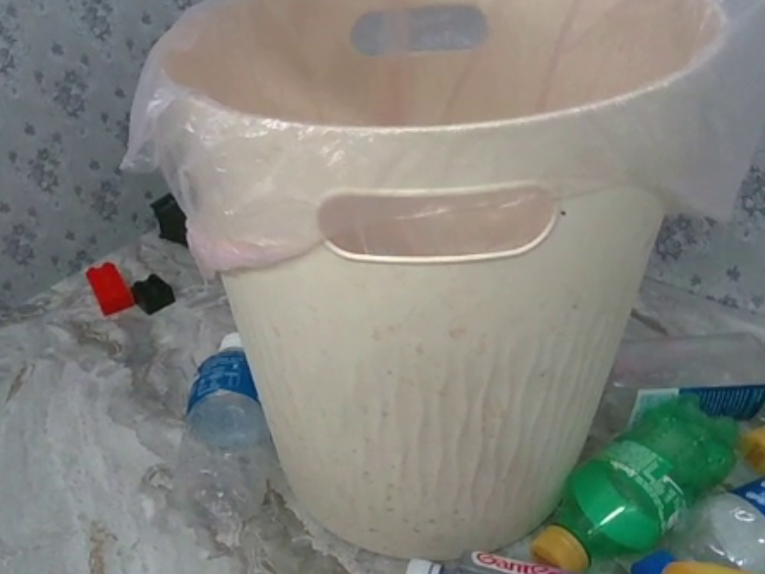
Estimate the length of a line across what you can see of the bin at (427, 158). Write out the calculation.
Real size ≈ 26.8 cm
Edges: (155, 48), (625, 323)
Size in pixels = sqrt((625 - 155)^2 + (323 - 48)^2) = 545 px
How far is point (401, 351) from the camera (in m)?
0.302
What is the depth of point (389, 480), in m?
0.376
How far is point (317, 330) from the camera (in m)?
0.312
